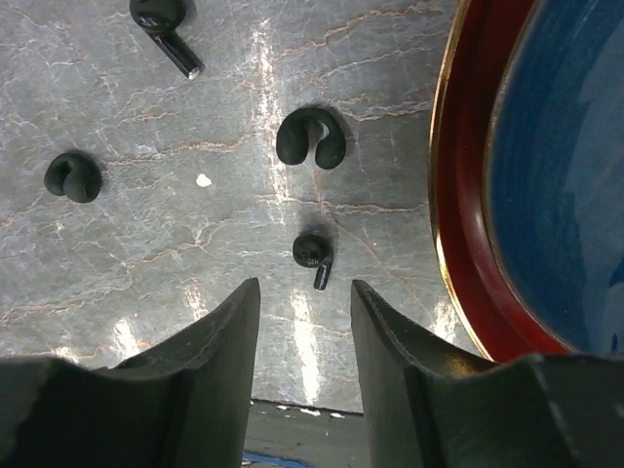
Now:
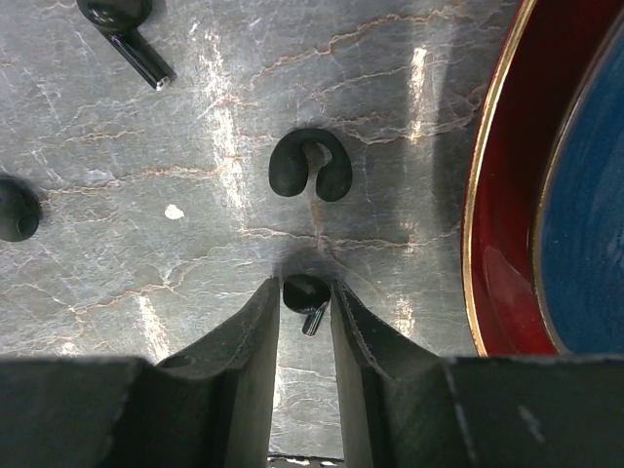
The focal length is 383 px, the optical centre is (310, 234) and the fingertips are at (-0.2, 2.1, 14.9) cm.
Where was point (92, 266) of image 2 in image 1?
[139, 227]
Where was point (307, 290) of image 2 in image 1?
[313, 247]
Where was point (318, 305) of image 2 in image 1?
[322, 259]
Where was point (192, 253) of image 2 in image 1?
[218, 216]
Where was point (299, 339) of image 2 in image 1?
[308, 295]
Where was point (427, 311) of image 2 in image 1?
[418, 272]
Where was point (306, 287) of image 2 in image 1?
[312, 245]
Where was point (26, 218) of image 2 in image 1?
[90, 184]
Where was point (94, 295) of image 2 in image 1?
[140, 252]
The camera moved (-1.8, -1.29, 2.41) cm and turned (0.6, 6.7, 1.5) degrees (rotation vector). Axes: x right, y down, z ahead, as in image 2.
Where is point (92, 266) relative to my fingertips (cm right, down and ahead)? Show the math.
Same point in image 1: (139, 227)
Lens distortion: small
Without the rotation = (139, 227) rotated by (-0.6, -6.7, -1.5) degrees = (82, 236)
Disparity in y = 236 - 266 = -30 px
Pixels from centre = 236 - 234 = 2 px
Depth = (focal length * move down - pixels from centre * move ahead) / disparity = (383 * (-1.29) - 2 * 2.41) / (-30) = (-494.07 - 4.82) / (-30) = -498.89 / (-30) = 16.6 cm
Right of the camera ~ -9.6 cm
Down from the camera ~ 1.4 cm
Offset = (right, down, depth) - fingertips = (-9.6, 1.4, 16.6) - (-0.2, 2.1, 14.9) = (-9.4, -0.7, 1.7) cm
If I closed now, would that point be between the fingertips? no
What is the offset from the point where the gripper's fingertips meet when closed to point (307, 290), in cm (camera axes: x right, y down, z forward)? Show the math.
Same point in image 1: (313, 247)
Lens distortion: small
Without the rotation = (313, 247) rotated by (-0.6, -6.7, -1.5) degrees = (268, 252)
Disparity in x = 268 - 307 = -39 px
Pixels from centre = 268 - 310 = -42 px
Depth = (focal length * move right - pixels from centre * move ahead) / disparity = (383 * (-1.8) - (-42) * 2.41) / (-39) = (-689.4 - (-101.22)) / (-39) = -588.18 / (-39) = 15.1 cm
Right of the camera = (x - centre x) * depth / focal length = (307 - 310) * 15.1 / 383 = -0.1 cm
Down from the camera = (y - centre y) * depth / focal length = (290 - 234) * 15.1 / 383 = 2.2 cm
Offset = (right, down, depth) - fingertips = (-0.1, 2.2, 15.1) - (-0.2, 2.1, 14.9) = (0.1, 0.1, 0.2) cm
If I closed now, would that point be between the fingertips? yes
